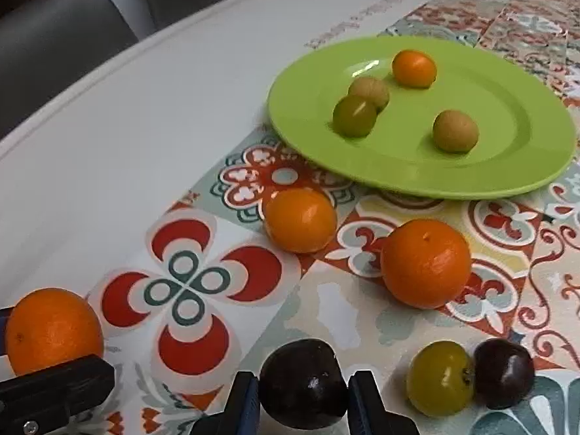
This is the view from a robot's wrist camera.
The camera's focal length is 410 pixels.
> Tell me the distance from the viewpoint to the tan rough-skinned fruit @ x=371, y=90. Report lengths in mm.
249 mm
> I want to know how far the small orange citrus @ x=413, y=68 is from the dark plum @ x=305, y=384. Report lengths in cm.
25.7 cm
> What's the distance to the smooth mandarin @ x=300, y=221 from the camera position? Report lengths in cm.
18.6 cm
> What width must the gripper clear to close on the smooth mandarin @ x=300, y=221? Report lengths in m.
0.036 m
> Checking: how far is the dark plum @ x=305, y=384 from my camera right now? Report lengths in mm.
113 mm
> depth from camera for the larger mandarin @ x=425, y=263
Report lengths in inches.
6.2 in
